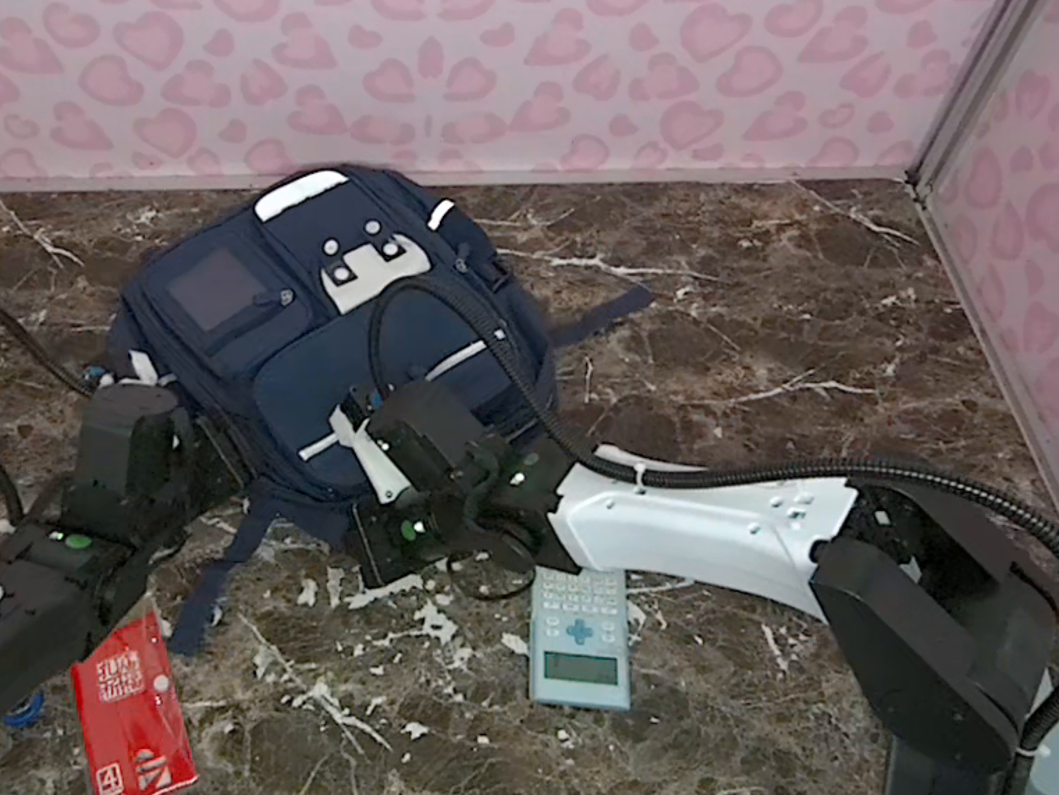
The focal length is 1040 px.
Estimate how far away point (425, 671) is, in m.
0.872
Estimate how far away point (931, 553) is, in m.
0.534
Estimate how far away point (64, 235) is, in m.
1.192
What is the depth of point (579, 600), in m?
0.886
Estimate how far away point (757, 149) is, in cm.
124.6
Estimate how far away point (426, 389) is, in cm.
70.4
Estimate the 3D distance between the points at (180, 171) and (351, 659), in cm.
63.0
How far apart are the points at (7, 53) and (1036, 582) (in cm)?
102.9
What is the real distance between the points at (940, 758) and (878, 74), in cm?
85.7
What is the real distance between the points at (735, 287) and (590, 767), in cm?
53.2
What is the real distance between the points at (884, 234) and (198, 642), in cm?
85.9
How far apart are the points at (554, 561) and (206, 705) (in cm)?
36.5
